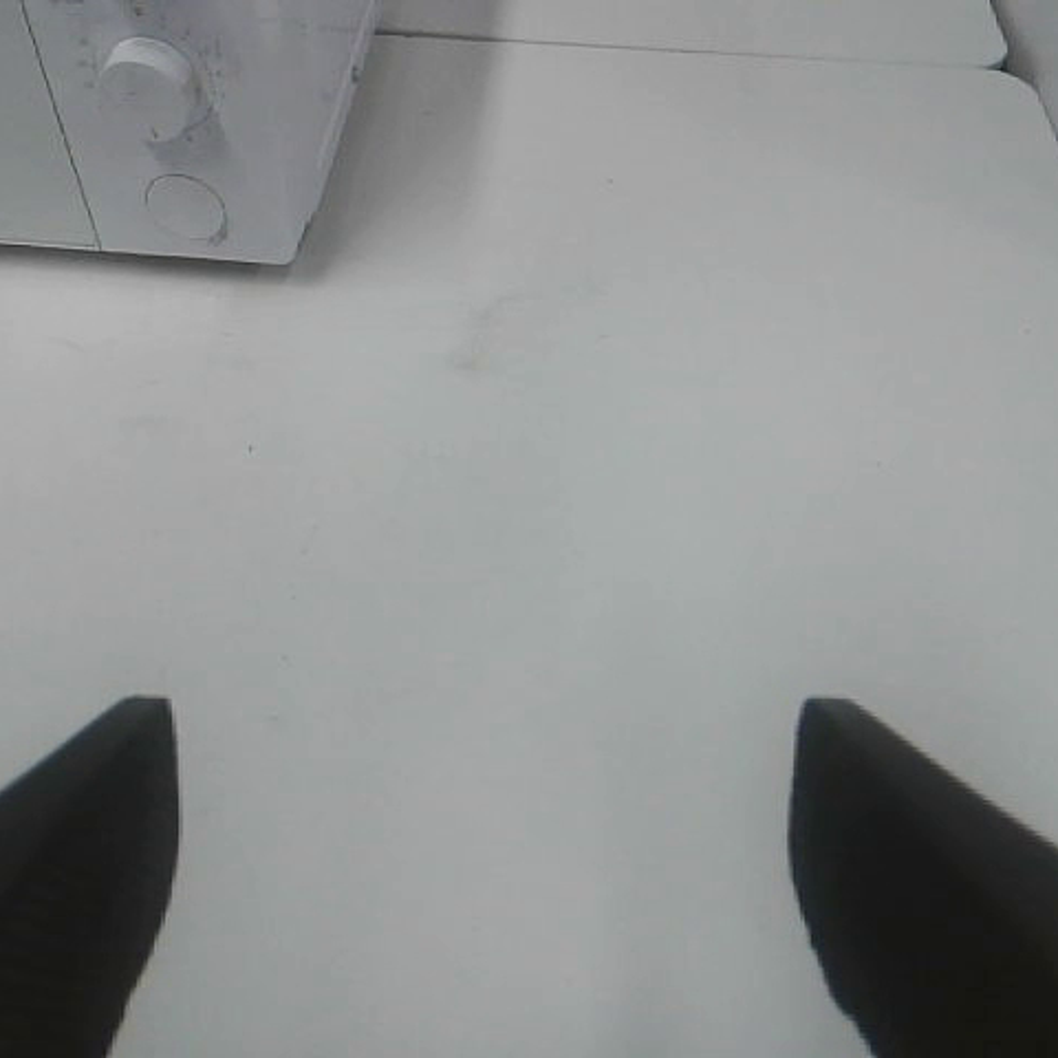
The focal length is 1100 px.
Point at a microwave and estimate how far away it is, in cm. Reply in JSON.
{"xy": [120, 126], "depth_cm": 46.8}
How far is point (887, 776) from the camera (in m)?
0.099
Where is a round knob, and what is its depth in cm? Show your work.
Pixel: (148, 82)
Edge pixels: (127, 128), (179, 51)
Apparent size = √((179 − 127)² + (128 − 51)²) = 93 px
True size ≈ 3.7 cm
Depth = focal length × true size / apparent size = 1100 × 3.7 / 93 = 43.8 cm
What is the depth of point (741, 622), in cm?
41.4
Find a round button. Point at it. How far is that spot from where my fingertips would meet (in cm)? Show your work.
Where the fingertips would meet: at (491, 773), depth ≈ 12.0 cm
Round button: at (184, 203), depth ≈ 49.7 cm
Forward = object depth − fingertip depth = 49.7 − 12.0 = 37.7 cm
Right of the fingertips ≈ -13.7 cm
Down from the fingertips ≈ -15.9 cm
Distance = √(forward² + right² + down²) = √(37.7² + (-13.7)² + (-15.9)²) = 43.1 cm
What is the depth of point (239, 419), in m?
0.478
